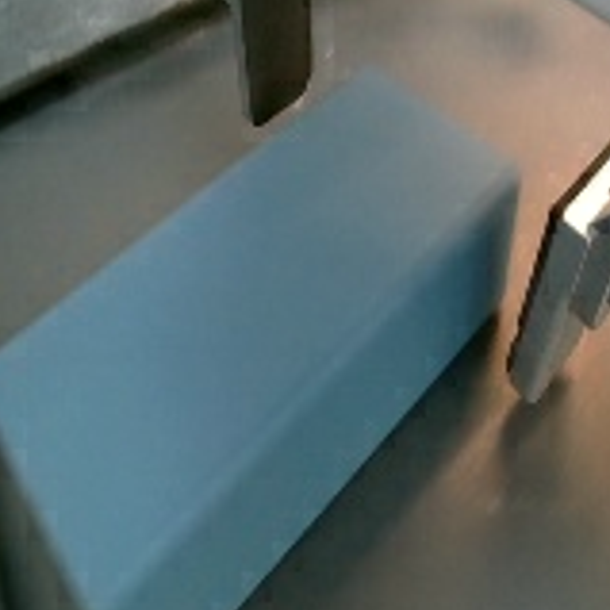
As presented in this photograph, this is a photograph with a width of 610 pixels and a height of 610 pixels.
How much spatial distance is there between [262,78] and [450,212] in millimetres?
60

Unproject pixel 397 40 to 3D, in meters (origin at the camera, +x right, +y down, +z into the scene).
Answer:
(0.033, -0.070, 0.213)

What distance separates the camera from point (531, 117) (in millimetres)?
182

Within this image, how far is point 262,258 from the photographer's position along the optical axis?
0.388 ft

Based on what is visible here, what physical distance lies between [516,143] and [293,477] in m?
0.11

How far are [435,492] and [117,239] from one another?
10.4 cm

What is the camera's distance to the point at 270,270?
11.6 cm

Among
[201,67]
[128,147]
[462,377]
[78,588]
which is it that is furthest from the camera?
[201,67]

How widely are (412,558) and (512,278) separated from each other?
6.3 cm

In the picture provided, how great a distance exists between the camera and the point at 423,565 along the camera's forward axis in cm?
11.4

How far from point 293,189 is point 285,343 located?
31mm

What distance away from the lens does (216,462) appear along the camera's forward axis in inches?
3.79

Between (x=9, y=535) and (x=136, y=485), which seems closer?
(x=136, y=485)

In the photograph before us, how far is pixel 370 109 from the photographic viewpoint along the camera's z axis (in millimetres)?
139

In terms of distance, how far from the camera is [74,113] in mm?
209

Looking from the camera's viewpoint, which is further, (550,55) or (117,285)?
(550,55)

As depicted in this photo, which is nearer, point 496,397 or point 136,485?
point 136,485

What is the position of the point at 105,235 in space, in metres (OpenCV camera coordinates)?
(-0.056, -0.015, 0.175)

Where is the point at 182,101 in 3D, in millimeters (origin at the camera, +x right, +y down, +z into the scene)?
(-41, -51, 206)

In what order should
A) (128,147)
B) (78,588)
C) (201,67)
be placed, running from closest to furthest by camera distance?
(78,588) → (128,147) → (201,67)

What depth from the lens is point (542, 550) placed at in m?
0.11

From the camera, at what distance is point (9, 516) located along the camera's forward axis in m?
0.13

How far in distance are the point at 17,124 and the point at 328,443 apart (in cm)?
15.4
